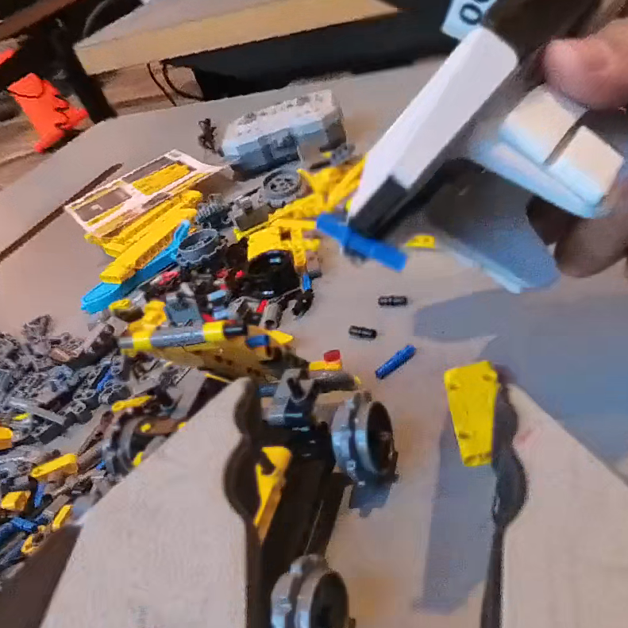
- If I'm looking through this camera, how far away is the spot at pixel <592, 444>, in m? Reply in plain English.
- Roughly 0.238 metres from the viewpoint.
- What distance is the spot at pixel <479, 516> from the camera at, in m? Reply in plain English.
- The camera is 0.229 metres from the spot at pixel <479, 516>.
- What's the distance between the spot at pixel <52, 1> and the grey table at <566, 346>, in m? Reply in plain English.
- Roughly 2.222 metres in a straight line.
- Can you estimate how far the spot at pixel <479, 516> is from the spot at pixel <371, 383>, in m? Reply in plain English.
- roughly 0.102 metres
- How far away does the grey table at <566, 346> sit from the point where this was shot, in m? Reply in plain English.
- About 0.290 metres from the camera.
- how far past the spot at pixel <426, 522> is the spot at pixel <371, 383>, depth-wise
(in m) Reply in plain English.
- 0.082 metres.
